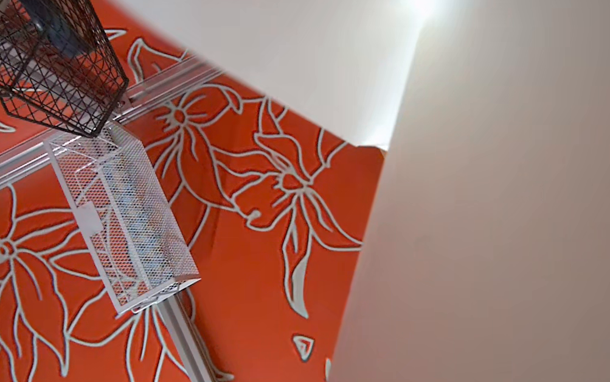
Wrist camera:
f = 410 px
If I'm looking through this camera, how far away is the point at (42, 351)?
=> Somewhere near 0.701 metres.
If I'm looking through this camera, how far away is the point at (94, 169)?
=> Somewhere near 0.651 metres.
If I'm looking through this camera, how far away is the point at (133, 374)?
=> Somewhere near 0.691 metres.
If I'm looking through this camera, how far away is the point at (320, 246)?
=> Somewhere near 0.711 metres.
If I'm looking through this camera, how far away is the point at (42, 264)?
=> Somewhere near 0.724 metres.
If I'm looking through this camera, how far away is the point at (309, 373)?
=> Somewhere near 0.679 metres.
